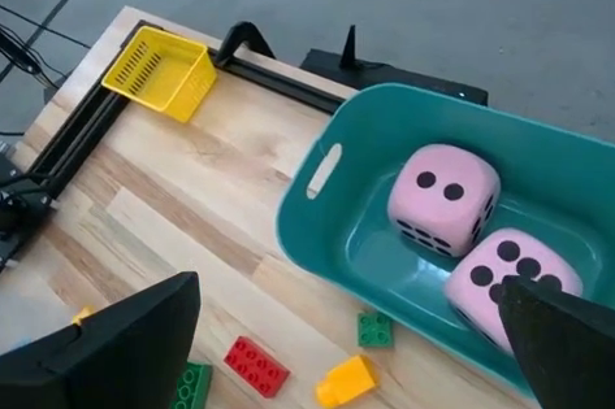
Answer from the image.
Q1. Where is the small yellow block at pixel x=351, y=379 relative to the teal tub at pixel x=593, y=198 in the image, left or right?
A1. Left.

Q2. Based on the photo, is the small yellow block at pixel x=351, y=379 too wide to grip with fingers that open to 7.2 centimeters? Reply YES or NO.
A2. NO.

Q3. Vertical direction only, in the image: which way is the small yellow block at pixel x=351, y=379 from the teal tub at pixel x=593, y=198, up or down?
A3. Down.

